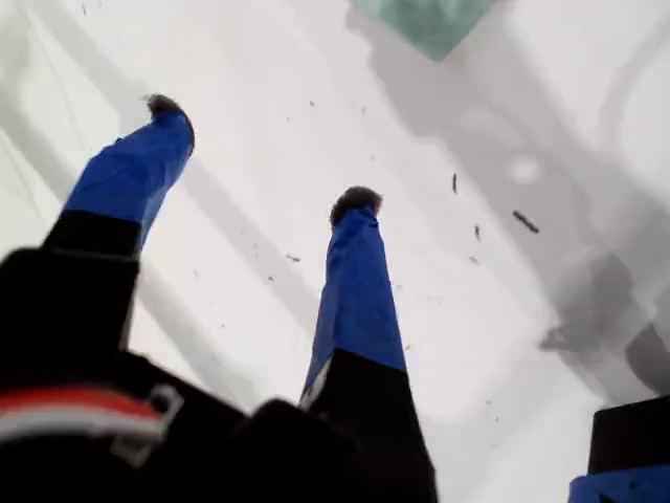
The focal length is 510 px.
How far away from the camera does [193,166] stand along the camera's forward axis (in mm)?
387

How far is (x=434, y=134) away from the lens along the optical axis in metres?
0.266

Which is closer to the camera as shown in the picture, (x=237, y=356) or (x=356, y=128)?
(x=356, y=128)

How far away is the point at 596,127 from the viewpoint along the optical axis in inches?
8.74

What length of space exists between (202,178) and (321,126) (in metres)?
0.122

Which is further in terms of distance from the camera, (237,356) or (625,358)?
(237,356)

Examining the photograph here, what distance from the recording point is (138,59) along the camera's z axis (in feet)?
1.289

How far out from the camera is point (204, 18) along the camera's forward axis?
13.36 inches

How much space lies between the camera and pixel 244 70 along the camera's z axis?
1.076ft

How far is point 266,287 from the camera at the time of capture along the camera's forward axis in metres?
0.389

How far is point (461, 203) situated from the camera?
0.271m

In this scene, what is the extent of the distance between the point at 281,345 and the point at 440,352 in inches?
5.56

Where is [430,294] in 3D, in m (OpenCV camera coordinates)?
(0.058, 0.026, 0.302)

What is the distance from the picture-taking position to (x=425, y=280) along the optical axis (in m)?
0.301

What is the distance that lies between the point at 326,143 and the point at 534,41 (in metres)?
0.130

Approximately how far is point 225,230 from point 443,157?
7.52 inches

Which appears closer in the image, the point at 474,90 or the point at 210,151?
the point at 474,90

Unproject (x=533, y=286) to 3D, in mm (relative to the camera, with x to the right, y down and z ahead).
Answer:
(104, 18, 266)

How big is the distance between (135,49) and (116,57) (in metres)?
0.027

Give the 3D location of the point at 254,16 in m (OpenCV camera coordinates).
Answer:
(-0.046, -0.142, 0.311)

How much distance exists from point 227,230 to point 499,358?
21.6 centimetres
